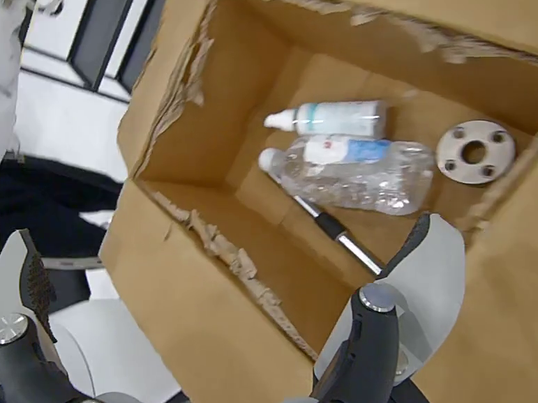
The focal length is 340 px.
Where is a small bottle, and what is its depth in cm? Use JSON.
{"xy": [332, 117], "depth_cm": 36.2}
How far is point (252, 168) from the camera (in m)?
0.483
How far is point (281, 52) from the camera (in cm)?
43.2
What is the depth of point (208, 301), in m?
0.312
